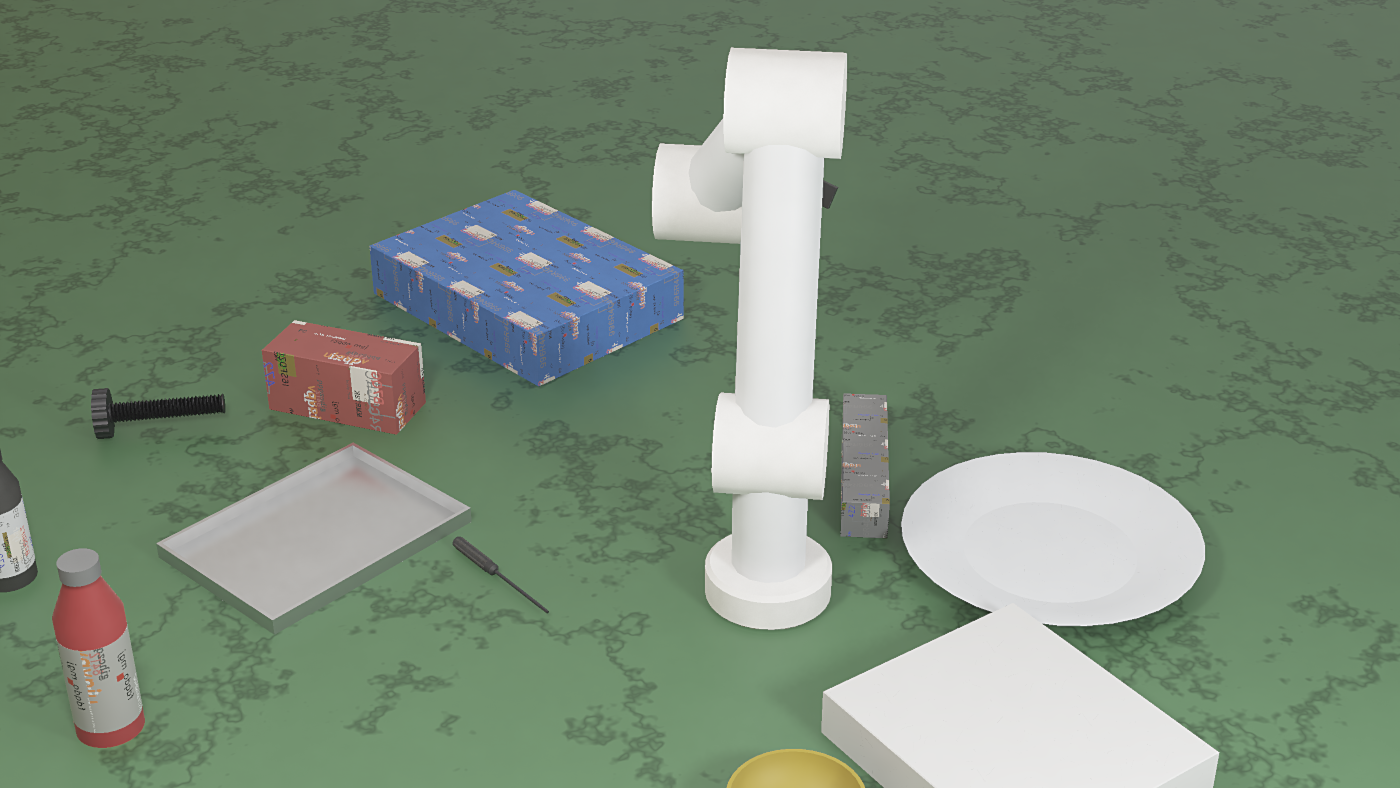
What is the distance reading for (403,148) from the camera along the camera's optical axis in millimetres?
2464

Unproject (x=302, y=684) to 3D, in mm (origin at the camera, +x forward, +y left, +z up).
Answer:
(1568, 317, -232)

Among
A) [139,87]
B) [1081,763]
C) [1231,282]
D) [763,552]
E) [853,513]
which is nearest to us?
[1081,763]

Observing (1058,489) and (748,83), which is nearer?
(748,83)

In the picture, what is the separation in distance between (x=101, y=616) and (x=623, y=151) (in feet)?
3.817

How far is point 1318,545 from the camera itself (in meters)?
1.734

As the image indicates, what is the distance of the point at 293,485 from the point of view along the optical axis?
1.804m

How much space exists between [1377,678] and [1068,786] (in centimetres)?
33.1

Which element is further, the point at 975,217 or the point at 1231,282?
the point at 975,217

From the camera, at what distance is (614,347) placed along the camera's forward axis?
2024mm

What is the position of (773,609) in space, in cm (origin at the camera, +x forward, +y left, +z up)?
(161.3, -6.0, -17.7)

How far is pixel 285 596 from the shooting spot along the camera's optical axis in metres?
1.663

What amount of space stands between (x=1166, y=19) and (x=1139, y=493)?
1.293m

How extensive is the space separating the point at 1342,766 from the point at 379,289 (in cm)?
111.9

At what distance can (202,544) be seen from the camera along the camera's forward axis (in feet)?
5.667

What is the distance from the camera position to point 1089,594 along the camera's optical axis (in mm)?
1665

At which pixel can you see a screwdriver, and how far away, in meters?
[487,565], 1.690 meters

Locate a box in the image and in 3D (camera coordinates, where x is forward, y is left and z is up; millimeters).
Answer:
[344,376], at (1873, 339, 17)

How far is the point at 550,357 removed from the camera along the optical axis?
77.21 inches
